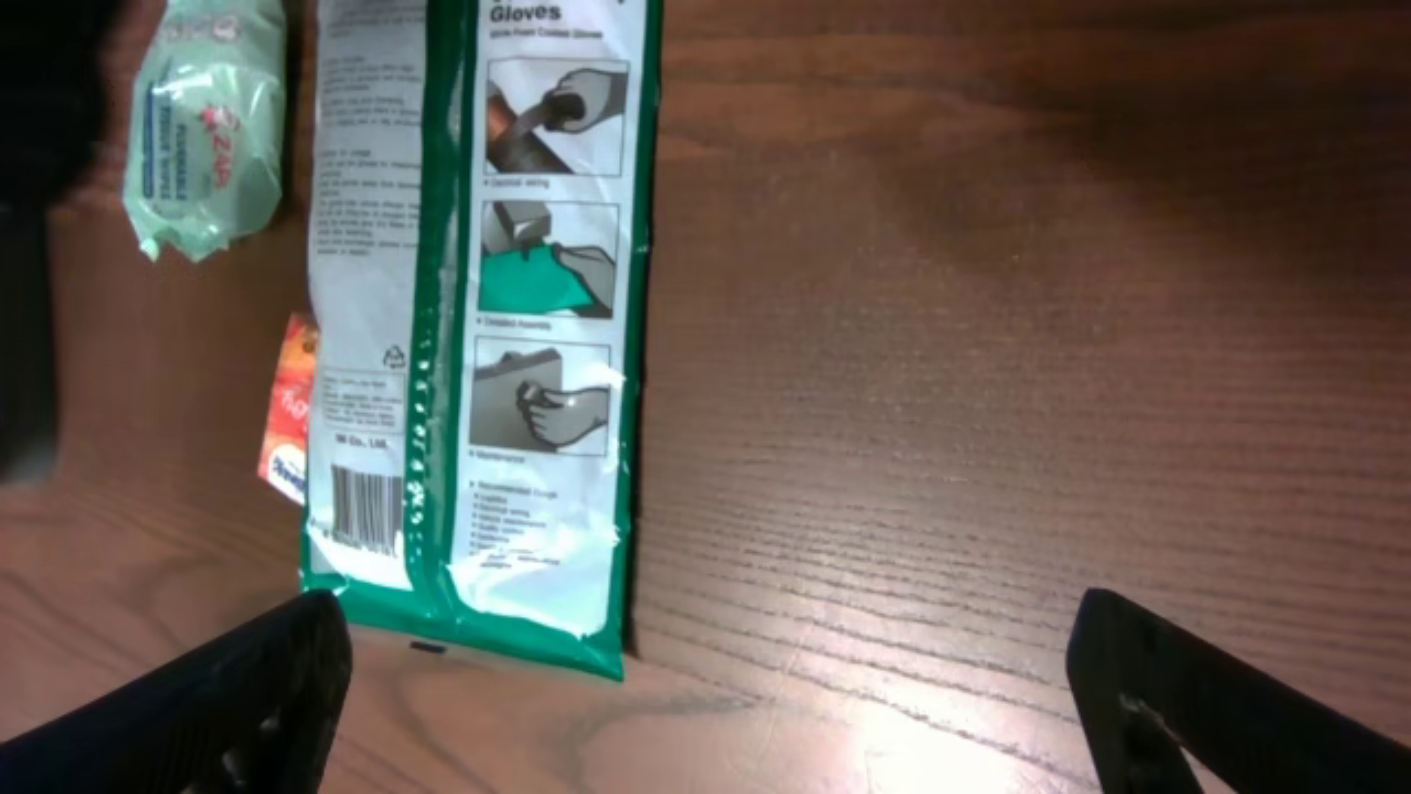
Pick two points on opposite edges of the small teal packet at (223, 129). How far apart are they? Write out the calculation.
True span ≈ 6.3 cm
Edges: (132, 125), (281, 133)
Span in the image = √((281 − 132)² + (133 − 125)²) = 149 px
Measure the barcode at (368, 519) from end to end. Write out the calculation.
True span ≈ 2.9 cm
Edges: (368, 475), (368, 548)
Span in the image = 548 − 475 = 73 px
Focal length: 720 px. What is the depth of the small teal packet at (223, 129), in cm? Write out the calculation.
Distance = focal length × true span / span in the image = 720 × 6.3 / 149 = 30.4 cm
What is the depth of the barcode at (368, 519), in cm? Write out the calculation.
Distance = focal length × true span / span in the image = 720 × 2.9 / 73 = 28.6 cm
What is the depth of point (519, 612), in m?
0.257
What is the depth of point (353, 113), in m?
0.254
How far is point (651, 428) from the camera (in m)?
0.247
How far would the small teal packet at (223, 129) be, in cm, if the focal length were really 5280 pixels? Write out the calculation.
Distance = focal length × true span / span in the image = 5280 × 6.3 / 149 = 223.2 cm
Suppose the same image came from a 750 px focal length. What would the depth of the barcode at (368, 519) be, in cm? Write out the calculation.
Distance = focal length × true span / span in the image = 750 × 2.9 / 73 = 29.8 cm
